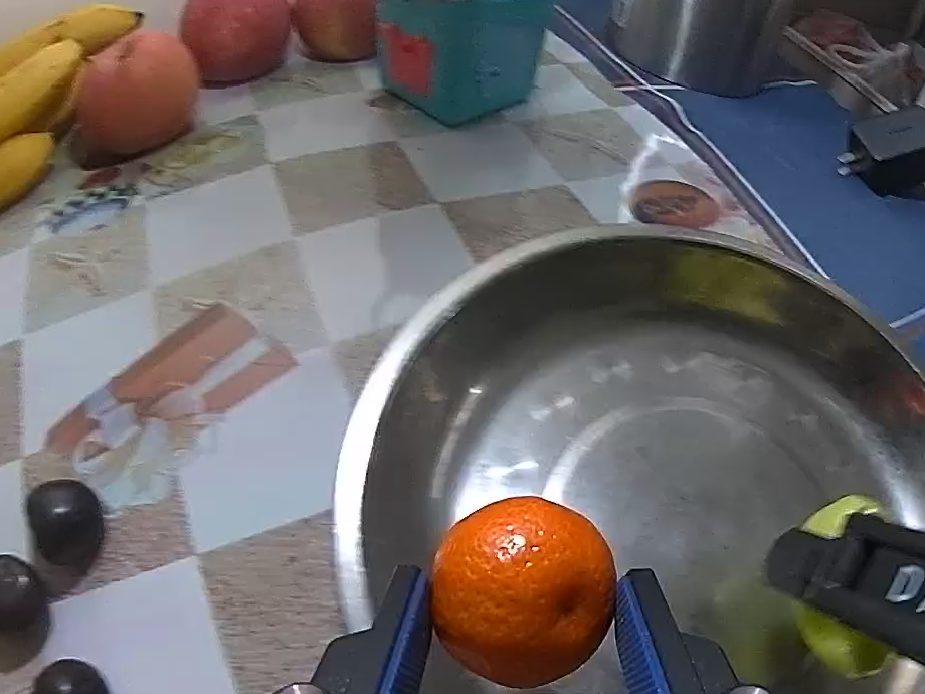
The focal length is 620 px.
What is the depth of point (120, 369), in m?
0.203
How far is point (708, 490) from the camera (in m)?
0.211
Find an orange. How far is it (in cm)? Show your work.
Pixel: (525, 576)
Edge pixels: (438, 548), (605, 632)
Size in pixels = √((605 − 438)² + (632 − 548)²) = 187 px
Physical size ≈ 3.5 cm
Distance = focal length × physical size ÷ size in pixels = 620 × 3.5 ÷ 187 = 11.6 cm
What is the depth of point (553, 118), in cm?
31.9
